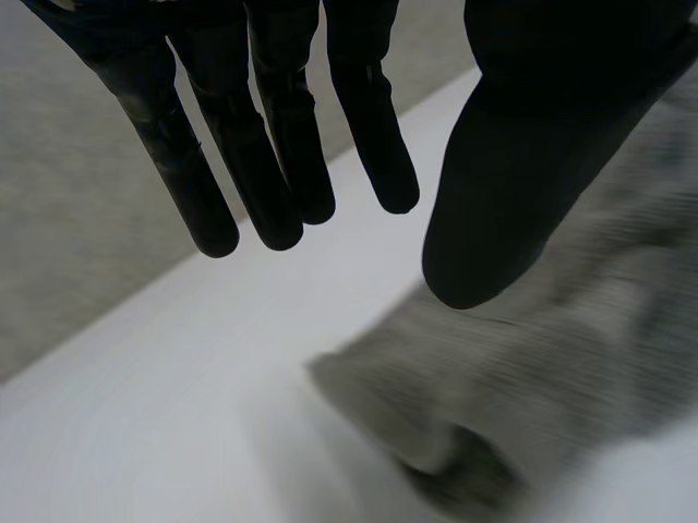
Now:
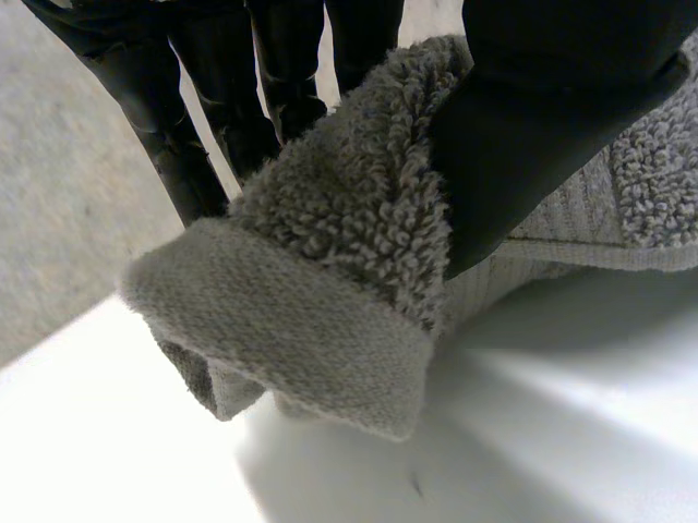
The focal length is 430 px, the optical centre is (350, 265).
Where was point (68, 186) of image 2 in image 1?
[120, 200]
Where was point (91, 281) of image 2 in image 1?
[135, 272]
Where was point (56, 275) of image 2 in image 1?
[110, 266]
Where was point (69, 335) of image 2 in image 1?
[124, 312]
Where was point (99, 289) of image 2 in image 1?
[142, 277]
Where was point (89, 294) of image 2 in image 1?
[134, 281]
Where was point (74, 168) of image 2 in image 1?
[125, 186]
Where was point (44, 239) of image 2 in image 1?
[102, 240]
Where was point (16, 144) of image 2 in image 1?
[84, 169]
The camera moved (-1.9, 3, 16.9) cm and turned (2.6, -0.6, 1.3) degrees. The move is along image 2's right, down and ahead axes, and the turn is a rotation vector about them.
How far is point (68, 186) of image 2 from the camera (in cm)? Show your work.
In image 1: (120, 200)
Lens distortion: small
With the camera's turn undone = (120, 200) rotated by (-2.6, 0.6, -1.3) degrees = (126, 225)
Parallax in x = 126 − 68 = 58 px
Pixels from centre = 126 − 350 = -224 px
Depth = (focal length × move right − pixels from centre × move ahead) ÷ parallax = (430 × (-1.9) − (-224) × 16.9) ÷ 58 = (-817 − (-3785.6)) ÷ 58 = 2968.6 ÷ 58 = 51.2 cm
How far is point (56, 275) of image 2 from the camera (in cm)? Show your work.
In image 1: (110, 266)
Lens distortion: small
With the camera's turn undone = (110, 266) rotated by (-2.6, 0.6, -1.3) degrees = (116, 291)
Parallax in x = 116 − 56 = 60 px
Pixels from centre = 116 − 350 = -234 px
Depth = (focal length × move right − pixels from centre × move ahead) ÷ parallax = (430 × (-1.9) − (-234) × 16.9) ÷ 60 = (-817 − (-3954.6)) ÷ 60 = 3137.6 ÷ 60 = 52.3 cm
